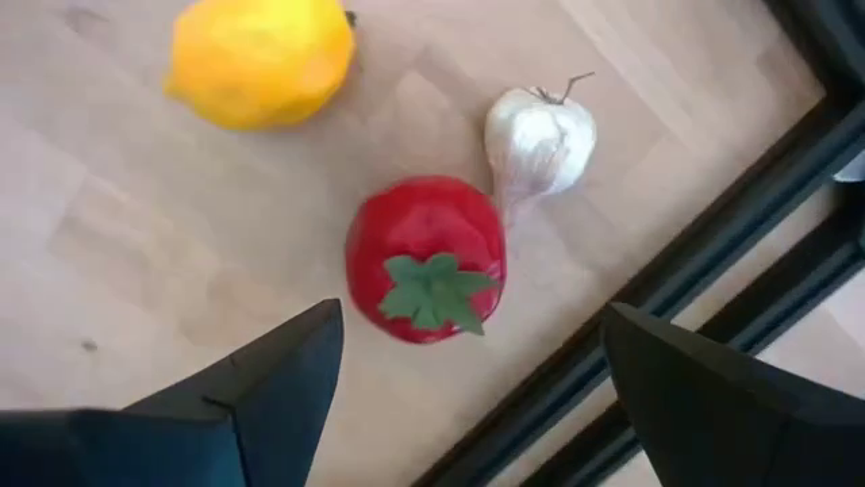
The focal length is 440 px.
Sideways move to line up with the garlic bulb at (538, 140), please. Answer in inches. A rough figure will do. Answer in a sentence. With respect to the gripper tips, the lateral displacement of the garlic bulb at (538, 140) is 1 in to the right.
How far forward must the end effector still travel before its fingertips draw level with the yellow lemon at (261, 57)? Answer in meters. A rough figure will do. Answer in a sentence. The fingertips would draw level with the yellow lemon at (261, 57) after a forward move of 0.06 m.
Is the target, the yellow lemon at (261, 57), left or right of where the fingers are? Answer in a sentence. Relative to the end effector, the yellow lemon at (261, 57) falls on the left.
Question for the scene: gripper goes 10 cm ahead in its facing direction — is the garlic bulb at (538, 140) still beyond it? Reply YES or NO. NO
